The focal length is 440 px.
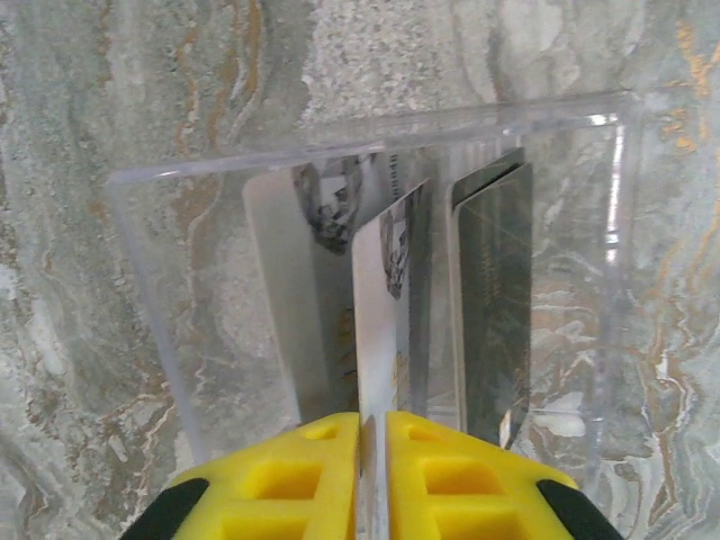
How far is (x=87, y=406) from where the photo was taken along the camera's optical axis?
0.209 meters

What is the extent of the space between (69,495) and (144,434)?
79 mm

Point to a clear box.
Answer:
[371, 146]

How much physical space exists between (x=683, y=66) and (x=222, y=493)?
0.143 metres

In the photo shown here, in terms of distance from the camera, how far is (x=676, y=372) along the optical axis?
0.145 metres

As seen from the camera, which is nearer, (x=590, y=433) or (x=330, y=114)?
(x=330, y=114)

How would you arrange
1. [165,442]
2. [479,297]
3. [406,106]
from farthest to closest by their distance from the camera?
1. [165,442]
2. [406,106]
3. [479,297]

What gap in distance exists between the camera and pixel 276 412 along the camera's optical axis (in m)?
0.185

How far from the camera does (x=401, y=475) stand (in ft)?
0.212

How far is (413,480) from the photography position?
0.207 feet

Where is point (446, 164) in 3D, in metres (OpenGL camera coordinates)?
(0.024, 0.032, -0.134)

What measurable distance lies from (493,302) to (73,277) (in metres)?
0.169

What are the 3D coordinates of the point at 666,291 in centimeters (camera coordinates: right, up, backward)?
(9.3, -0.7, -13.6)

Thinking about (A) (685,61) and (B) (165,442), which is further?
(B) (165,442)

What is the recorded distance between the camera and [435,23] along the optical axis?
0.121m

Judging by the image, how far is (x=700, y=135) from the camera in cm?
11.8

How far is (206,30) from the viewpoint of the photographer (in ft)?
0.439

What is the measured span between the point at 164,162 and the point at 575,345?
0.506 feet

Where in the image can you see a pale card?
(383, 304)
